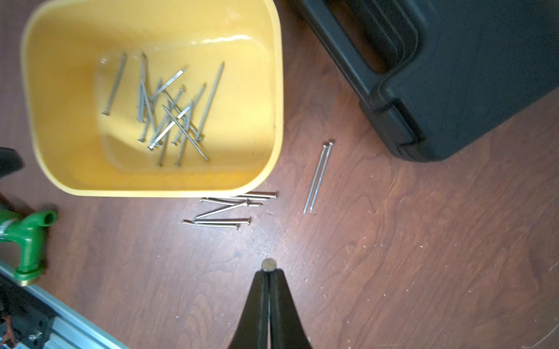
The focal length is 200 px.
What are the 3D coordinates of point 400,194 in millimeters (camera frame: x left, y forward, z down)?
(-135, 202, 22)

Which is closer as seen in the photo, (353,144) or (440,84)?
(440,84)

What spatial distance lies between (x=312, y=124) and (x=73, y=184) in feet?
0.790

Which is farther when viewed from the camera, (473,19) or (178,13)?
(178,13)

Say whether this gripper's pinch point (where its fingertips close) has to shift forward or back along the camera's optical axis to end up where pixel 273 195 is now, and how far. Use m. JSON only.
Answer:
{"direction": "forward", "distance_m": 0.123}

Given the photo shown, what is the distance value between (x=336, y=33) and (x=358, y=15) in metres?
0.063

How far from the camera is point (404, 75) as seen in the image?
0.129m

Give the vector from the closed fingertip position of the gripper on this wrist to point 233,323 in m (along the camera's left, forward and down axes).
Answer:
(0.047, 0.152, 0.129)

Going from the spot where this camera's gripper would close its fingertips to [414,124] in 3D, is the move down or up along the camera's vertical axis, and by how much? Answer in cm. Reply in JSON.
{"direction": "up", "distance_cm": 8.1}

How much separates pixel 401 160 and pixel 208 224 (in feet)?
0.720

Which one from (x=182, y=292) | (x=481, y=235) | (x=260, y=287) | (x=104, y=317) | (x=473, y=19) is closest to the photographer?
(x=260, y=287)

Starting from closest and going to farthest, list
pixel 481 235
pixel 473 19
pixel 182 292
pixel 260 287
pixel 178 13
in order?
pixel 260 287, pixel 473 19, pixel 178 13, pixel 481 235, pixel 182 292

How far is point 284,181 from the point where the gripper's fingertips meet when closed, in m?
0.127

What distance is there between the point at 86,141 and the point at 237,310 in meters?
0.258

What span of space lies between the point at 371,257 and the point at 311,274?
6.7 centimetres

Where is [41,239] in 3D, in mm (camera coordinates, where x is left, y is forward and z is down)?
(312, 268, 88)

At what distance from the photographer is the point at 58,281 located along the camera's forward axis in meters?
0.277

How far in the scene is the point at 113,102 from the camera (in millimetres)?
227

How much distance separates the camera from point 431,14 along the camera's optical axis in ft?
0.402

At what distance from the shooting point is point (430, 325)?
21.6cm

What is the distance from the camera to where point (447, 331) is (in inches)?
8.43

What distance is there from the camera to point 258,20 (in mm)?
172

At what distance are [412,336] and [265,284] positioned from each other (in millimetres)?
249

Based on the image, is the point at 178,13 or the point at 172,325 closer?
the point at 178,13

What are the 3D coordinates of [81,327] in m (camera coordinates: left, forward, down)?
(0.271, 0.282, 0.211)

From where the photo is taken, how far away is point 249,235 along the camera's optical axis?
0.229 m

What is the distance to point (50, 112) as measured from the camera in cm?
19.8
